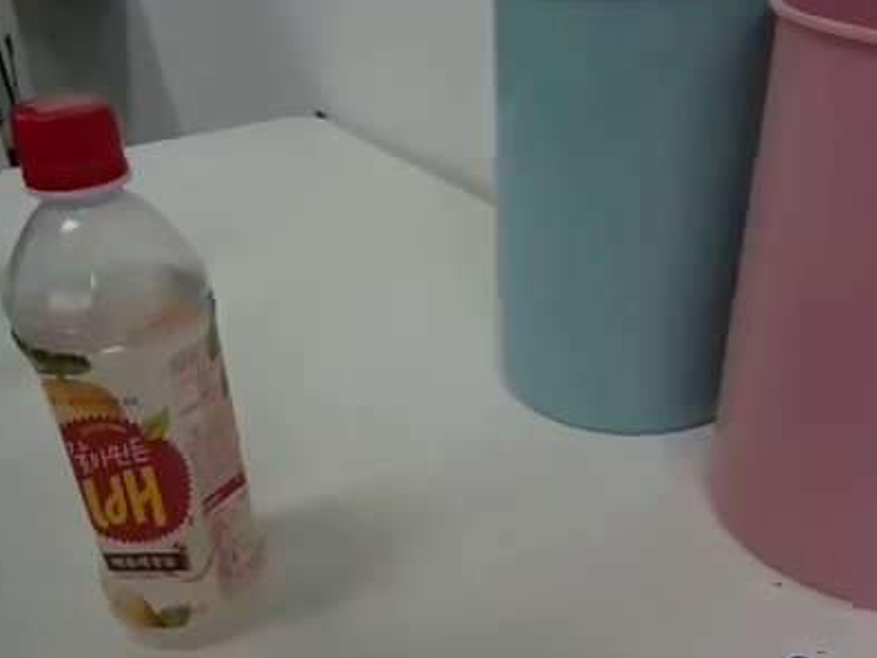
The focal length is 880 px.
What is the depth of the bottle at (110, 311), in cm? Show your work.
Real span ≈ 19.5 cm
Endpoints: (34, 101), (219, 609)
Span in pixels = √((219 - 34)² + (609 - 101)²) = 541 px
Distance = focal length × real span / span in pixels = 880 × 19.5 / 541 = 31.7 cm
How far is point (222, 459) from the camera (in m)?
0.331
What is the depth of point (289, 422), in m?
0.491
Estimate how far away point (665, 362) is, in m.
0.450
